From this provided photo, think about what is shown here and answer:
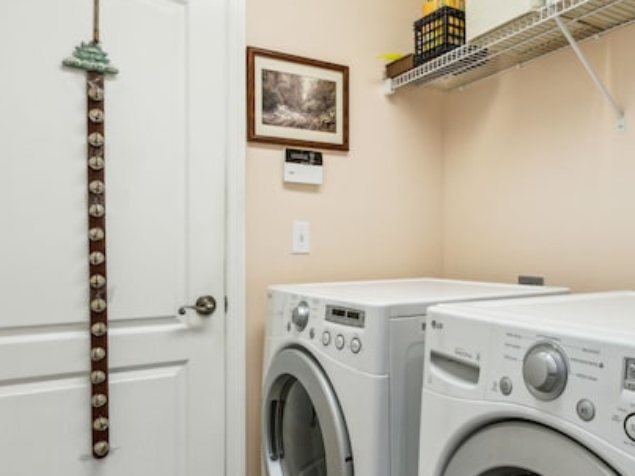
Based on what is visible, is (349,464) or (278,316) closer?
(349,464)

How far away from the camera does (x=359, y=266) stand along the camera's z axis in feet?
6.96

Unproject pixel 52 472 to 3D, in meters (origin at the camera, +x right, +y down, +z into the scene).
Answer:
(-0.74, 0.66, 1.65)

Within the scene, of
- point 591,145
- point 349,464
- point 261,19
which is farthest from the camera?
point 261,19

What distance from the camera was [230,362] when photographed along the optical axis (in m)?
1.88

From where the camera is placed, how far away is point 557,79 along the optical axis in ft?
5.86

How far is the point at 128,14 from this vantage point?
178cm

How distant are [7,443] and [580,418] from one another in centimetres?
154

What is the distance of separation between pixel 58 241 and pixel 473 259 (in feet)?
4.72

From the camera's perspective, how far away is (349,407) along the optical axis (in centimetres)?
127

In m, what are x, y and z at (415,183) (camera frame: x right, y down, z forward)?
(0.41, -0.23, 2.27)

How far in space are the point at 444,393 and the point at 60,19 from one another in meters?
1.50

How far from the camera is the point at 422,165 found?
228cm

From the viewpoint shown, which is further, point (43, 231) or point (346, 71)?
point (346, 71)

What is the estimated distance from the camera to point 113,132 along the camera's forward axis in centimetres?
175

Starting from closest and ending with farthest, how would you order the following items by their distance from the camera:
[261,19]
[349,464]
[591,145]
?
[349,464] → [591,145] → [261,19]

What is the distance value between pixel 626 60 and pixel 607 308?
0.91m

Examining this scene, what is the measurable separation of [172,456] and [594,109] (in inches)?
67.9

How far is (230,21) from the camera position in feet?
6.26

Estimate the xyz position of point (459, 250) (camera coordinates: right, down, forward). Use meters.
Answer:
(0.59, 0.05, 2.24)

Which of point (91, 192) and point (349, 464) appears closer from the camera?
point (349, 464)

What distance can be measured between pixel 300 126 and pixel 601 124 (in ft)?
3.32

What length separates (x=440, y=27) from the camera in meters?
1.85
